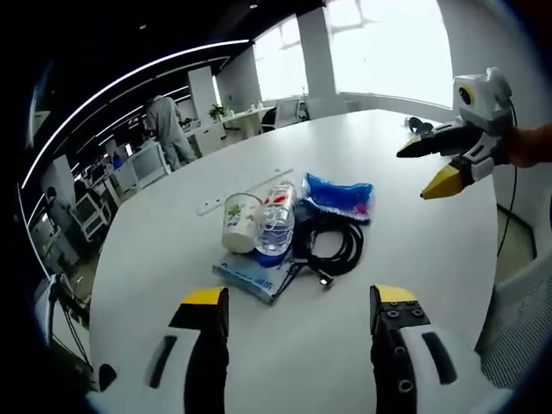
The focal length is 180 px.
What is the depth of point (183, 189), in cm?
57.9
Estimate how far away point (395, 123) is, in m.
0.944
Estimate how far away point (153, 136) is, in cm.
176.0
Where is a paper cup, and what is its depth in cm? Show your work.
Pixel: (242, 207)
Endpoints: (234, 252), (244, 193)
Size in the image = sqrt((244 - 234)**2 + (252 - 193)**2) = 60 px
Actual size ~ 9.8 cm
Distance from the camera = focal length * actual size / size in the image = 180 * 9.8 / 60 = 29.4 cm
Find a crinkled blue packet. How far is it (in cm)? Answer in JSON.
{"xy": [351, 202], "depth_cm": 32.7}
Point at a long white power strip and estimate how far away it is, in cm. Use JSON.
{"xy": [208, 206], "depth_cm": 44.1}
